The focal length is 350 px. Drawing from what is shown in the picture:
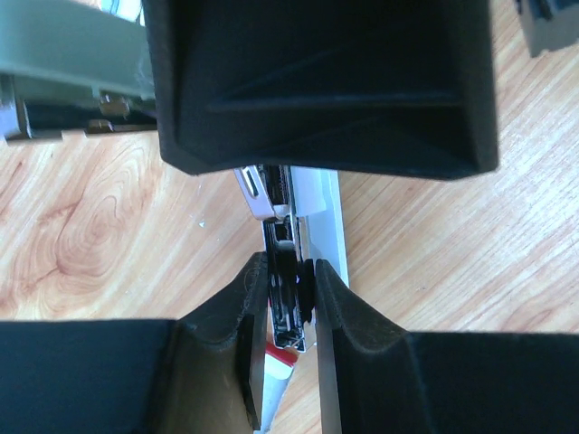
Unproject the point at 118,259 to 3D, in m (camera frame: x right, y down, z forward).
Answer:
(-0.099, 0.022, 0.198)

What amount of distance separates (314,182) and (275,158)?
5.8cm

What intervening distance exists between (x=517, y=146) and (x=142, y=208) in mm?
179

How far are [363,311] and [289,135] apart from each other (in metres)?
0.046

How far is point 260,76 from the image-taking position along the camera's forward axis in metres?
0.062

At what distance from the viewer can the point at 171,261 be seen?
0.621ft

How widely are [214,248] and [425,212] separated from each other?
0.339 ft

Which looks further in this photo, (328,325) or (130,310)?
(130,310)

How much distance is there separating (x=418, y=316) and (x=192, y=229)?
11.8 centimetres

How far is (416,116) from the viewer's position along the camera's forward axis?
61 mm

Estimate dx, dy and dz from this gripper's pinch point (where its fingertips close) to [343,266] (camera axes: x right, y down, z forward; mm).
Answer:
(22, 2, 7)

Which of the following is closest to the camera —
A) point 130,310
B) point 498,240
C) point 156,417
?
point 156,417

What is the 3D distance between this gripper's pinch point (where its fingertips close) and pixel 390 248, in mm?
45

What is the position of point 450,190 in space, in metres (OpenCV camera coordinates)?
(0.065, -0.013, 0.148)

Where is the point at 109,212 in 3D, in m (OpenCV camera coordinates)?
(-0.103, -0.004, 0.195)

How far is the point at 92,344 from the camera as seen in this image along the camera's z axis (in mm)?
33

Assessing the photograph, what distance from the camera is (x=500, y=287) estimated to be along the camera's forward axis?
14.9 cm

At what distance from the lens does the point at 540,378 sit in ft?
0.102

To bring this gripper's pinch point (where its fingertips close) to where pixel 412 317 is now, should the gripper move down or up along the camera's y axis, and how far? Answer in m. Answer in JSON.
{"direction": "down", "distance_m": 0.026}

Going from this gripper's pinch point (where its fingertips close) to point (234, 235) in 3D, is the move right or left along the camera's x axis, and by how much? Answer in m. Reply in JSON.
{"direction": "left", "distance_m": 0.029}

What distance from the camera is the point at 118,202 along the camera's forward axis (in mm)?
192

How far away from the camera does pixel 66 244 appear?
20.7 centimetres

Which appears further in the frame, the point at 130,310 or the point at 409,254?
the point at 130,310

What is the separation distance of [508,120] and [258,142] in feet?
0.366

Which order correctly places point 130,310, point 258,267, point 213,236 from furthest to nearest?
point 130,310 > point 213,236 > point 258,267

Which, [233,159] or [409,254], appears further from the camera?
[409,254]

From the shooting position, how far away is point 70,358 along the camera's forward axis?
1.26 inches
